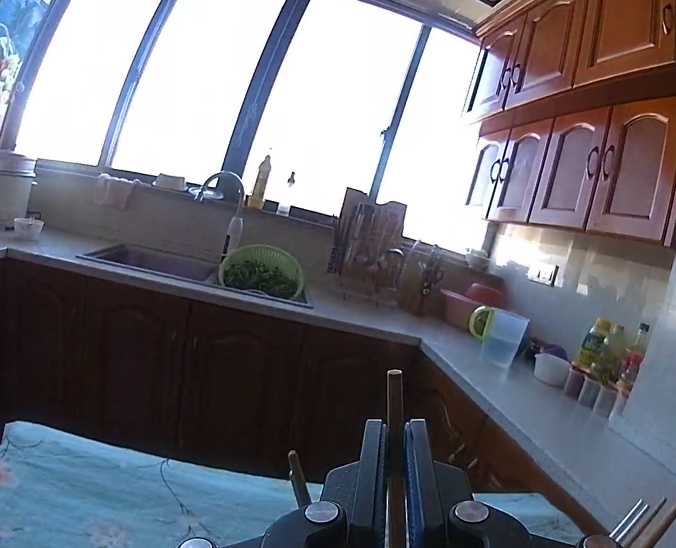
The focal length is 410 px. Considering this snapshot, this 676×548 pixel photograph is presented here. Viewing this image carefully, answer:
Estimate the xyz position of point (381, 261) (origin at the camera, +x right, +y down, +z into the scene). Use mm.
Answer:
(183, -55, 1801)

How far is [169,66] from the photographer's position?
170.0 cm

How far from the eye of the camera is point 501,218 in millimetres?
1679

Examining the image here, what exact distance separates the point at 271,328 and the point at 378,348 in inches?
13.04

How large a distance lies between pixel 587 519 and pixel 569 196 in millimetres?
1072

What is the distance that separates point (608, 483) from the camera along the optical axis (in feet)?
1.746

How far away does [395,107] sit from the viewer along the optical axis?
73.32 inches

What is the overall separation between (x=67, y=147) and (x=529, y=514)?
2.227 meters

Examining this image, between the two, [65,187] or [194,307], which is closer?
[194,307]

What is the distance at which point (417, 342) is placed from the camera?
1281 millimetres

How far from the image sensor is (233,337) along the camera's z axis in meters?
1.213

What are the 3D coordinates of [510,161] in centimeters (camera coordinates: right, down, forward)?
(73.2, -50.8, 168.4)

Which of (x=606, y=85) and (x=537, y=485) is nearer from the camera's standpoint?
(x=537, y=485)

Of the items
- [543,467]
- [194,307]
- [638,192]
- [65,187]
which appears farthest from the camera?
[65,187]

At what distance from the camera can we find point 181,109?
172.3 cm

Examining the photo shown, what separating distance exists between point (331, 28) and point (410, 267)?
1.217 metres

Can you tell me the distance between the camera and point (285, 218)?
179.0 cm
